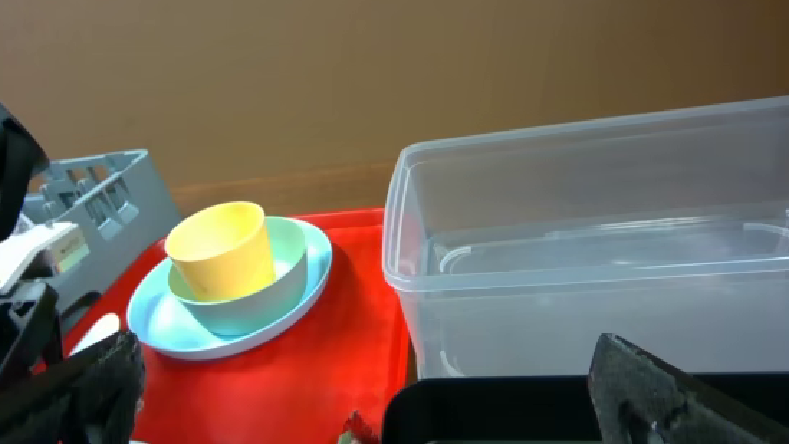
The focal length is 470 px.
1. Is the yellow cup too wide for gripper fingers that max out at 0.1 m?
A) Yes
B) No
B
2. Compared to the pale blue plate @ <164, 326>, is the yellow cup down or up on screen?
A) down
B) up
B
